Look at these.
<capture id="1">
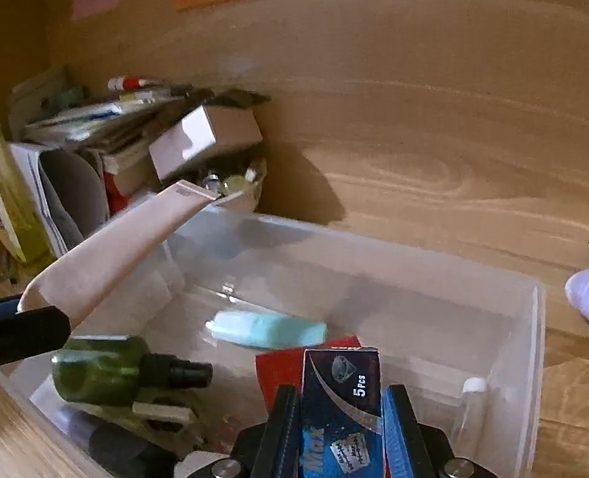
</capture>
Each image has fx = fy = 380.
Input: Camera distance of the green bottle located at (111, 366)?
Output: 0.179 m
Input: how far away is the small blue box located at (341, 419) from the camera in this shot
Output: 0.110 m
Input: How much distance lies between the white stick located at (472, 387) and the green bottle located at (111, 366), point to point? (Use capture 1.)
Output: 0.193 m
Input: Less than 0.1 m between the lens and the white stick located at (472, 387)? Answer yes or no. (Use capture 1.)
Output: No
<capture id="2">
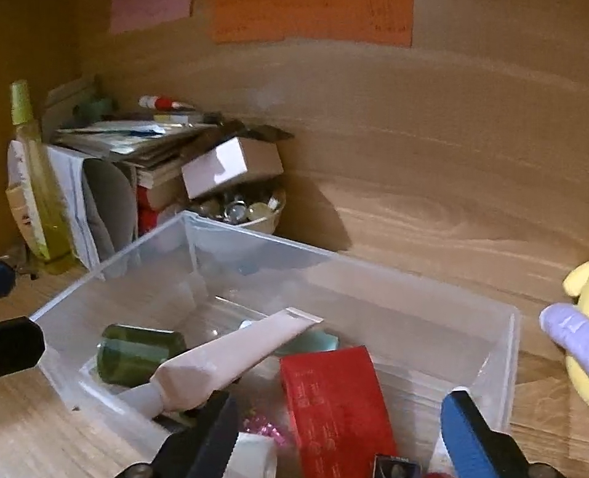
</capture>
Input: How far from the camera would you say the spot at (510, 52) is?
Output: 0.244 m
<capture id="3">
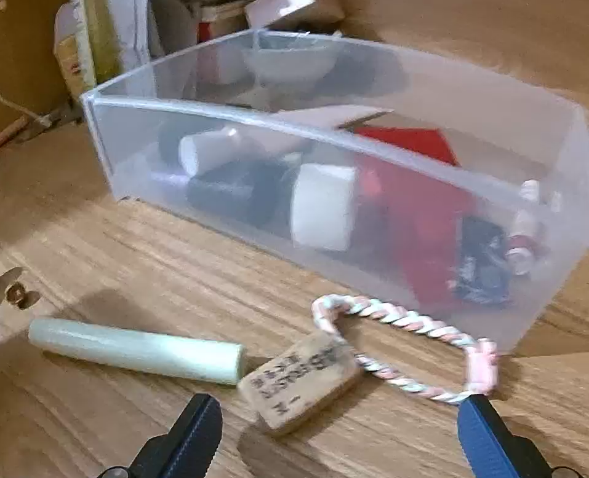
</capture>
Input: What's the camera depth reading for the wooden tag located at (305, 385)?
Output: 0.123 m
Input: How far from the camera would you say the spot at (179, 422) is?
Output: 0.087 m
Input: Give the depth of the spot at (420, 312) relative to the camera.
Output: 0.152 m
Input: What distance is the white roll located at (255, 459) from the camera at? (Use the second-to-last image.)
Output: 0.154 m
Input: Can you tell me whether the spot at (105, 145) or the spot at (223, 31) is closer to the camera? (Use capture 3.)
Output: The spot at (105, 145)
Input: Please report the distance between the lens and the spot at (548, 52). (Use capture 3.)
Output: 0.268 m
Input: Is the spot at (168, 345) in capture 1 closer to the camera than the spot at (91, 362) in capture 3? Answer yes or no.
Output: No
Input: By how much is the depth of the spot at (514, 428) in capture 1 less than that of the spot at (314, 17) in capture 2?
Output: 0.204 m
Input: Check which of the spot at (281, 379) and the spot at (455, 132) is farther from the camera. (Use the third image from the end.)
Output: The spot at (455, 132)
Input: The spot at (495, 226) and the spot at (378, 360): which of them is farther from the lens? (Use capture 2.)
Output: The spot at (495, 226)
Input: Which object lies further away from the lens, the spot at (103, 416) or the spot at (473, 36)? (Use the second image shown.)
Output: The spot at (473, 36)
